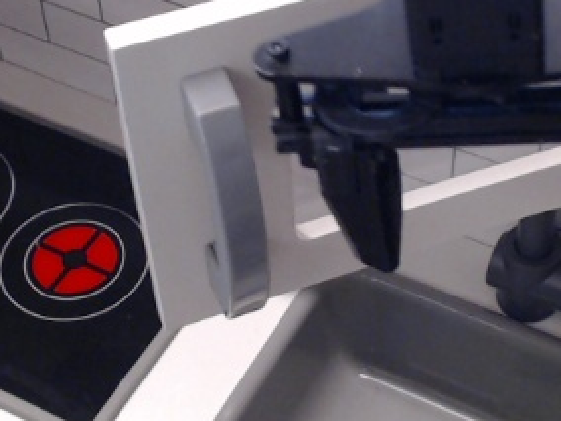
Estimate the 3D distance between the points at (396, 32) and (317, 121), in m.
0.03
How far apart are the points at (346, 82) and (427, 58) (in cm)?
2.1
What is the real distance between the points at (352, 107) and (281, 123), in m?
0.02
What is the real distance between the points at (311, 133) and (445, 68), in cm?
3.7
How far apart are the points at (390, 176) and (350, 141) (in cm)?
4.0
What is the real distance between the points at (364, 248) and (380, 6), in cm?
6.2
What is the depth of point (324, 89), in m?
0.28
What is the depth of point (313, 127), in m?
0.28
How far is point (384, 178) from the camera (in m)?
0.30
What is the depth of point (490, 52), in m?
0.26
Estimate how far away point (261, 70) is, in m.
0.28
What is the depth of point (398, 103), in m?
0.29
